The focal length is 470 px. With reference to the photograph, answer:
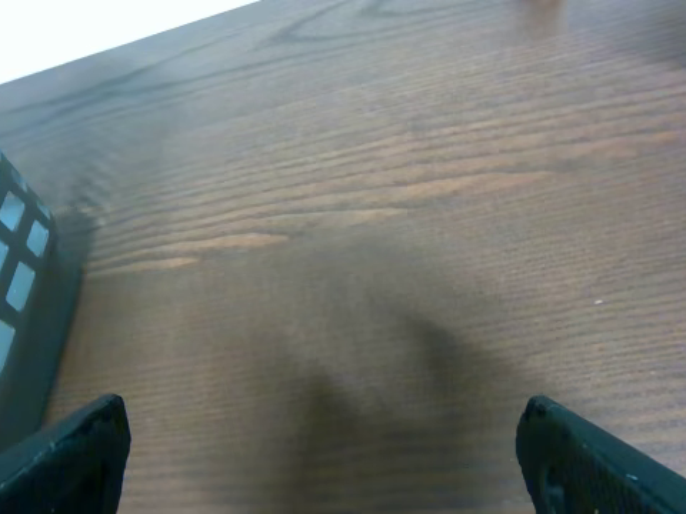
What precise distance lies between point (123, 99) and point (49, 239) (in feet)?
0.711

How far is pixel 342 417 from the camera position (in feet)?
0.698

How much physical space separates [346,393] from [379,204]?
0.386 feet

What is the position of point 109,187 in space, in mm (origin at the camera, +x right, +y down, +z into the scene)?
(-182, -54, 350)

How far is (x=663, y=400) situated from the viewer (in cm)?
19.2

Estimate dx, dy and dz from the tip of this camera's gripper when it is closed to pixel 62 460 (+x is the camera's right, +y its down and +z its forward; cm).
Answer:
(-4.0, 0.0, -2.1)

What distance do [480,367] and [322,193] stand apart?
0.147 m

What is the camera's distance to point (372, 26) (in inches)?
15.99

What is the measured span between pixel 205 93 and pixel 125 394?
0.269 metres

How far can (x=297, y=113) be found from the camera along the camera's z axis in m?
0.355

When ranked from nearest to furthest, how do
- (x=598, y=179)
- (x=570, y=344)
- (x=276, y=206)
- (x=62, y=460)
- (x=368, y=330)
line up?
(x=62, y=460), (x=570, y=344), (x=368, y=330), (x=598, y=179), (x=276, y=206)

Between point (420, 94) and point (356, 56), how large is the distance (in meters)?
0.081

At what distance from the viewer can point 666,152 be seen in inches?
10.40

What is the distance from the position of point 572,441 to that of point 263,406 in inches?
6.70

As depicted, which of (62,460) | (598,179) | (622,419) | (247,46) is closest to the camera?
(62,460)

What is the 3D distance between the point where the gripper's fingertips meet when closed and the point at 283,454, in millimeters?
128

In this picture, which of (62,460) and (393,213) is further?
(393,213)

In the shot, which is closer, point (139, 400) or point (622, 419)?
point (622, 419)

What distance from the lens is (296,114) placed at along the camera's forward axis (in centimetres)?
35.4

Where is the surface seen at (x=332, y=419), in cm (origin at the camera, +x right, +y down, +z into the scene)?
(-0.5, 7.5, 21.3)

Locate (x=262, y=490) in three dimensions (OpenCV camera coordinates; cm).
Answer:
(-3.6, 10.3, 20.1)

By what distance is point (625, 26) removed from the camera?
33.5cm

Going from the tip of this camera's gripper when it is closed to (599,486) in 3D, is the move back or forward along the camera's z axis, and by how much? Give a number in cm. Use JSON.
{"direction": "back", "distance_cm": 2.5}

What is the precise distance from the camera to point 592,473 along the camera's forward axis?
0.072 m

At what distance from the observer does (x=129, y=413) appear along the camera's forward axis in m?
0.235

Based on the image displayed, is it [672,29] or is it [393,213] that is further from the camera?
[672,29]

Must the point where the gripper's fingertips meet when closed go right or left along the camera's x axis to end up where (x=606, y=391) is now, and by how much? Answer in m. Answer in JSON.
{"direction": "right", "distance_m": 0.116}
